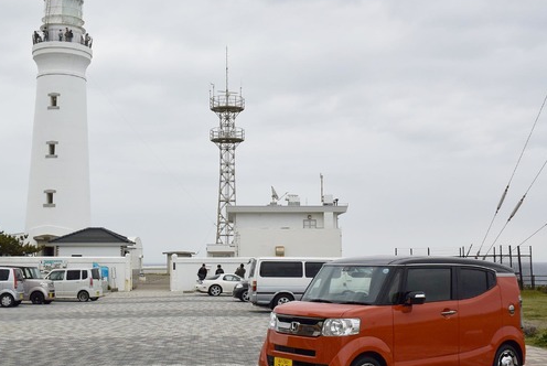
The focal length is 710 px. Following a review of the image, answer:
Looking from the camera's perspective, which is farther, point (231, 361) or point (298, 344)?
point (231, 361)

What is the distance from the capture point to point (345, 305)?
883cm

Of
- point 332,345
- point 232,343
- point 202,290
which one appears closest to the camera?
point 332,345

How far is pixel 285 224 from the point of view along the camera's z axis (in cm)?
4896

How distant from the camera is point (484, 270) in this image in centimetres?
998

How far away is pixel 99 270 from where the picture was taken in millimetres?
35707

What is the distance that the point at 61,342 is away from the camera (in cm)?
1520

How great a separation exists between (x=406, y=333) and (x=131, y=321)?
13.2 metres

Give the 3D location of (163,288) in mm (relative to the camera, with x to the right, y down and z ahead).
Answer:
(-6999, 6721, 45248)

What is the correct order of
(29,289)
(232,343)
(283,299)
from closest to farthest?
1. (232,343)
2. (283,299)
3. (29,289)

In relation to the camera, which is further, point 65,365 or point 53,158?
point 53,158

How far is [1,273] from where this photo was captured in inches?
1082

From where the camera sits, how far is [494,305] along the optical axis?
9.84 meters

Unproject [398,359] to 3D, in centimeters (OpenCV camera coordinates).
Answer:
(151, 214, 866)

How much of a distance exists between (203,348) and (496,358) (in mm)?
6243

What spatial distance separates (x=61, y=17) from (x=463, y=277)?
150 ft

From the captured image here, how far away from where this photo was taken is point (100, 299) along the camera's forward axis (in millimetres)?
33774

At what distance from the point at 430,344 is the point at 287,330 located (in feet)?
5.95

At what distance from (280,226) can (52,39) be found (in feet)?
67.3

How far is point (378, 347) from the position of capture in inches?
333

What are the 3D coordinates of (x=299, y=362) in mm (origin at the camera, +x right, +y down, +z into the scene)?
(312, 2162, 8602)

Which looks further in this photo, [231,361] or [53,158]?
[53,158]

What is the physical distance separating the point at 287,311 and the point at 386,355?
1319mm
